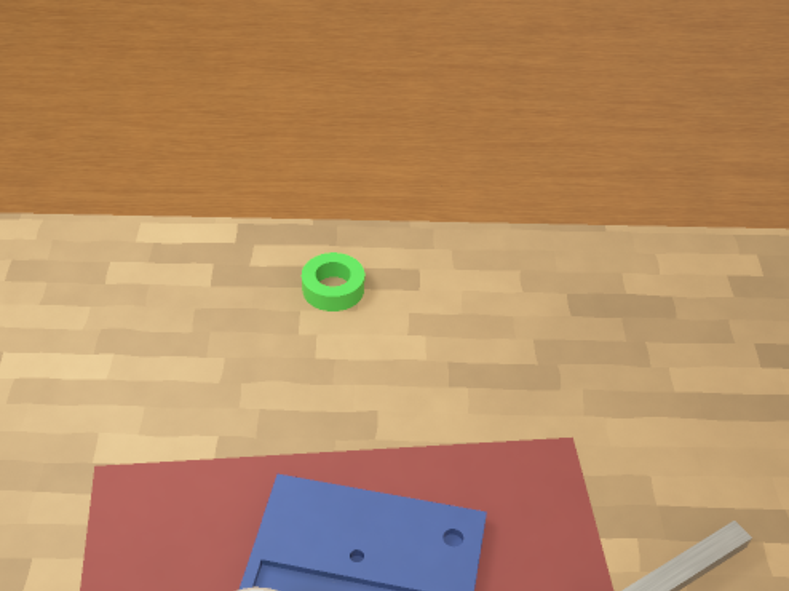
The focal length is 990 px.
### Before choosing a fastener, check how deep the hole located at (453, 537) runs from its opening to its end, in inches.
0.3

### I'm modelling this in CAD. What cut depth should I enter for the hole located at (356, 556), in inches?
0.3

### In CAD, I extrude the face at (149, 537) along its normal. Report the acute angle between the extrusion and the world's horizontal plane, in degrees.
90

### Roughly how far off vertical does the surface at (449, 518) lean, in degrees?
90

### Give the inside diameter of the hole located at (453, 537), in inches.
0.6

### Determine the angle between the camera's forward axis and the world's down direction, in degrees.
45

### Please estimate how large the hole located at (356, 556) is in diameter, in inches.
0.4

